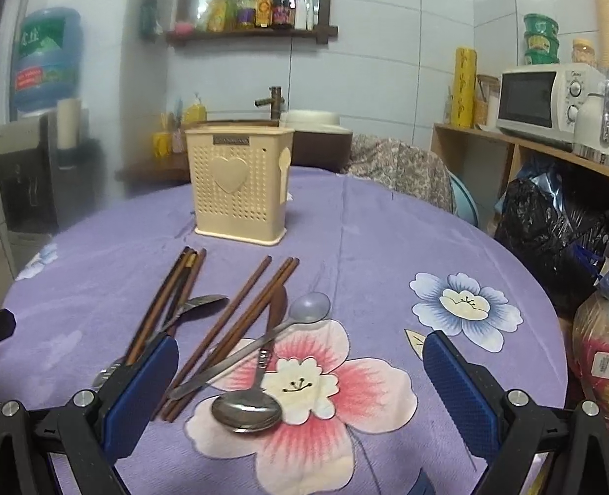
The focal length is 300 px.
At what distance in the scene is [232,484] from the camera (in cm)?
13.3

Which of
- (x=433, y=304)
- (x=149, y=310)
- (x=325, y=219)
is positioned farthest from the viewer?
(x=325, y=219)

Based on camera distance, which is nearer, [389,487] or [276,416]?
[389,487]

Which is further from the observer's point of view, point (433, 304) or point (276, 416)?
point (433, 304)

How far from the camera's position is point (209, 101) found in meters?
1.227

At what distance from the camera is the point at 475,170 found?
1.215 metres

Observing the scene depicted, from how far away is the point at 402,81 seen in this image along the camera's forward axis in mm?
1188

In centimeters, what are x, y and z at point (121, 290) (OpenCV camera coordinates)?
(-20.2, 4.8, 29.0)

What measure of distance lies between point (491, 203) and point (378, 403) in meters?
1.186

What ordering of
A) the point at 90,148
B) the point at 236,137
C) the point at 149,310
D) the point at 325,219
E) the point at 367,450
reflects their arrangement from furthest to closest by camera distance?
the point at 90,148 > the point at 325,219 > the point at 236,137 > the point at 149,310 > the point at 367,450

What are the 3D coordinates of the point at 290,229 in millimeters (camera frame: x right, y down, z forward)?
(-21, -27, 465)

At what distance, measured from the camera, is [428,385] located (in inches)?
8.15

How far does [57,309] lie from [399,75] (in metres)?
1.444

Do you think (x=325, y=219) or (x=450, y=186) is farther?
(x=450, y=186)

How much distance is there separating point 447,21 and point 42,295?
1.703 meters

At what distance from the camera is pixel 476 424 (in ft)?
0.211

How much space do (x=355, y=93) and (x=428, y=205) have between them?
858 mm

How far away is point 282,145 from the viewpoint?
361 mm

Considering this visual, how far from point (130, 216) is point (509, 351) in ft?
1.957

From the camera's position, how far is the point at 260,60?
115.4 centimetres

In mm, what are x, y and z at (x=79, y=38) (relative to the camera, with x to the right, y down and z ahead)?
(-844, -792, 693)

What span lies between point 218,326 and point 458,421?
221 mm

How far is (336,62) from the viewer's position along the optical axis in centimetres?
116.0
